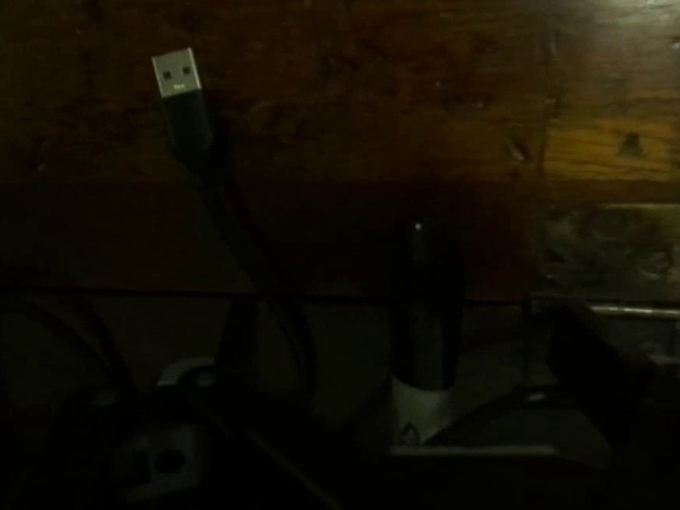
**Based on this photo, what's the distance between the surface at (x=11, y=230) and the marker near (x=421, y=408)? Roughly is fine.**
152 millimetres

**Estimate how far from the lens the surface at (x=36, y=97) is. Roughly is fine.**
179 millimetres

**For this image, determine the depth of the marker near (x=421, y=408). Roughly is fine.**
174 millimetres

**Depth estimate for the surface at (x=252, y=69), please. Roughly is fine.**
169 millimetres

**As seen in the photo, which lies farther from the camera: the surface at (x=271, y=60) or the surface at (x=11, y=230)?**
The surface at (x=11, y=230)

